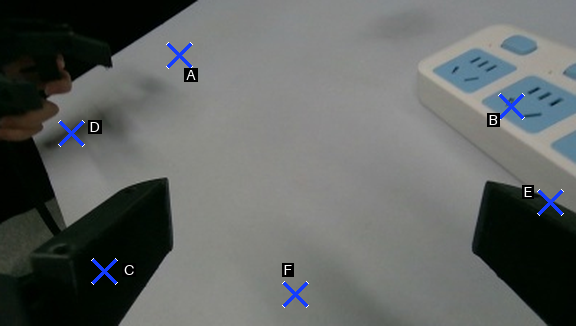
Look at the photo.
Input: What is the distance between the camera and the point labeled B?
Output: 16.6 cm
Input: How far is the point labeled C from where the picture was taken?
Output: 6.5 cm
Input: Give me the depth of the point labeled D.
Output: 38.3 cm
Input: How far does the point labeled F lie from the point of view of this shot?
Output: 16.9 cm
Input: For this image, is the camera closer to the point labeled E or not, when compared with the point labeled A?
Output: yep
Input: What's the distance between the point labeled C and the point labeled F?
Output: 12.3 cm
